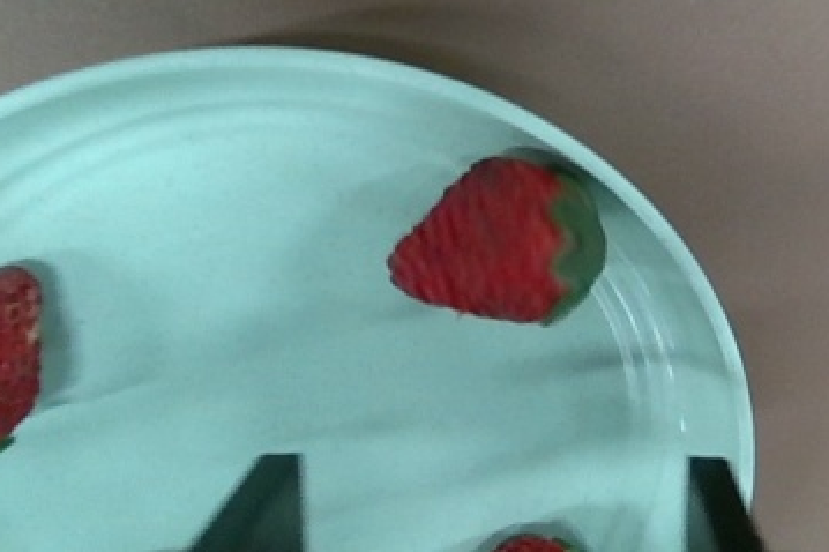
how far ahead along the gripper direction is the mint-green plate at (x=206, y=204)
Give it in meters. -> roughly 0.016 meters
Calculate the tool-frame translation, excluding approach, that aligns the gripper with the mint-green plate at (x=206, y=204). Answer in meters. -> left 0.057 meters, up 0.051 meters
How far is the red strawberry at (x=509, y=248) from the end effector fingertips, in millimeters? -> roughly 45 millimeters
